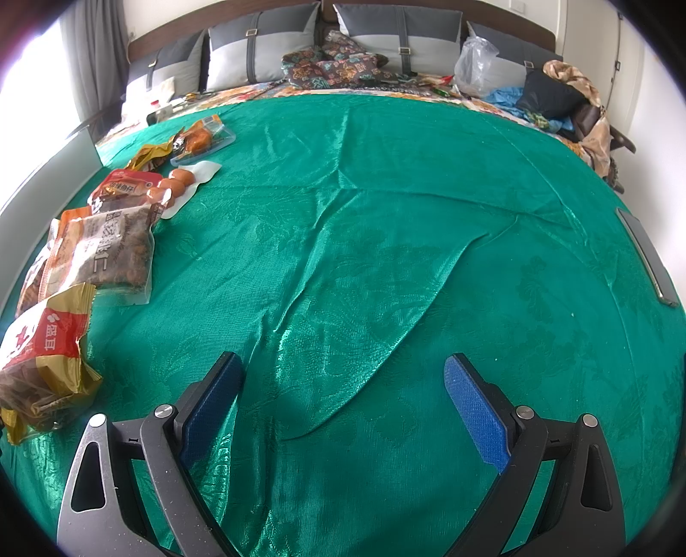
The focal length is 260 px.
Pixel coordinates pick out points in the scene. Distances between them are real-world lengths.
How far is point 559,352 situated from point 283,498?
165 millimetres

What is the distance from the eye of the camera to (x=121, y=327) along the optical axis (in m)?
0.129

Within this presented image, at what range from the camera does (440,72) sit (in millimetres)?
814

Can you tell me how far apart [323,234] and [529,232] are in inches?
6.54

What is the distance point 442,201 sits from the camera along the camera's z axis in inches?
7.62

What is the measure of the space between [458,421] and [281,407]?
0.263ft

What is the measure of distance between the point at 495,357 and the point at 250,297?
137mm

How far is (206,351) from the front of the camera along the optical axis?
12.3cm

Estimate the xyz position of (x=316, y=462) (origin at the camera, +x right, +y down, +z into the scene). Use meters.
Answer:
(-0.009, 0.074, 0.092)

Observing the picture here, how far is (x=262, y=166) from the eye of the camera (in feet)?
0.771

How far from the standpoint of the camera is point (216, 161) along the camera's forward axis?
0.251 metres

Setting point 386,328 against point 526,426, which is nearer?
point 526,426

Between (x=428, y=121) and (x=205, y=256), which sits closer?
(x=205, y=256)

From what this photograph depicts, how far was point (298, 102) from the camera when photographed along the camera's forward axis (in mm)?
385

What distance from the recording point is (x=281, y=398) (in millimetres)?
109

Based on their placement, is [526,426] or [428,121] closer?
[526,426]

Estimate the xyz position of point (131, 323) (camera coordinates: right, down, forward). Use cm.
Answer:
(-13.4, 2.5, 13.1)
